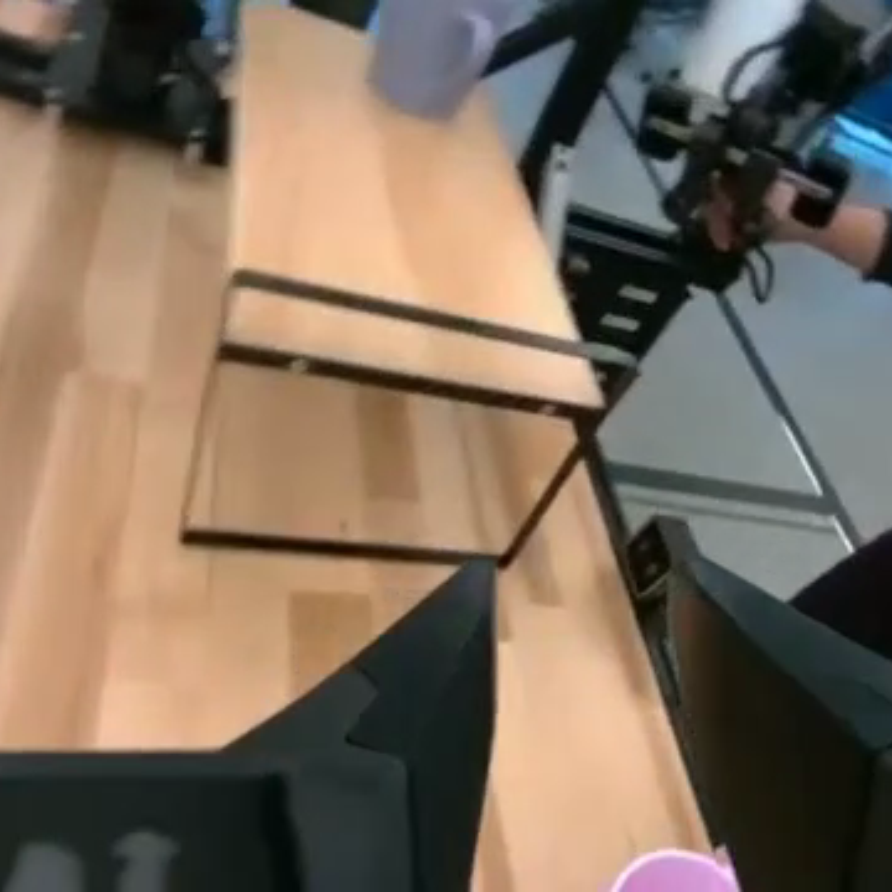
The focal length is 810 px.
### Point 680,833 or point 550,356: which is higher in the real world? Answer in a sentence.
The one that's higher is point 550,356.

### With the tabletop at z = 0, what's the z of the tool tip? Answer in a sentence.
The fingertips are 0.309 meters off the tabletop.

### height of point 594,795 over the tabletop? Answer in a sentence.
Measured up from the tabletop, point 594,795 is at 0.000 meters.

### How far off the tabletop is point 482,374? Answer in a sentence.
Point 482,374 is 0.147 meters above the tabletop.

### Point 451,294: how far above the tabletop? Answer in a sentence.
Relative to the tabletop, the height of point 451,294 is 0.147 meters.

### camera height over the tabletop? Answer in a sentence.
The lens's height over the tabletop is 0.388 meters.

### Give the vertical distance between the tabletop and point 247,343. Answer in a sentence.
Point 247,343 is 0.146 meters above the tabletop.

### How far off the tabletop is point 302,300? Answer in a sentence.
Point 302,300 is 0.151 meters above the tabletop.

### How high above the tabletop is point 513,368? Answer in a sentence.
Measured up from the tabletop, point 513,368 is at 0.148 meters.

